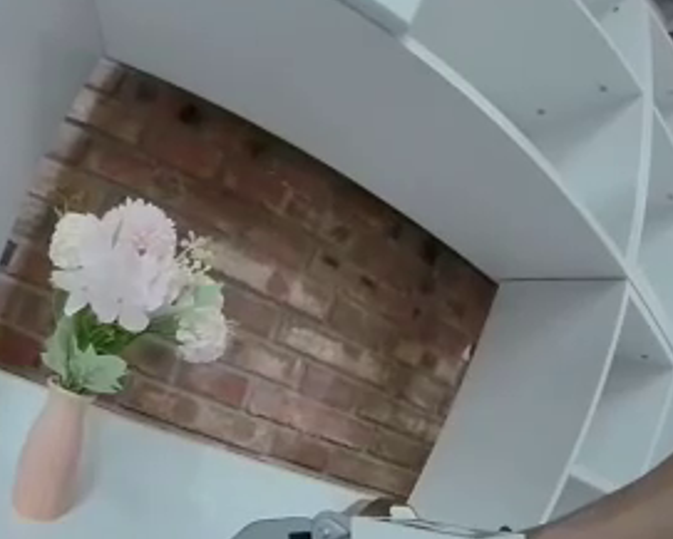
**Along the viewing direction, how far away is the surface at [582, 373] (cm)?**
It's about 45.0 cm away.

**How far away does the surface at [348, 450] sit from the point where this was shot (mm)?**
Around 612 mm.

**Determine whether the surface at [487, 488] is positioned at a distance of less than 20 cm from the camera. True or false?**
False.

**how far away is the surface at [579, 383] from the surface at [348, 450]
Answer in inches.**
About 15.0 in, straight-line.

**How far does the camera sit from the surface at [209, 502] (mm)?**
Maybe 406 mm.

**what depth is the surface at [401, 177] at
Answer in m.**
The camera is 0.509 m from the surface at [401, 177].

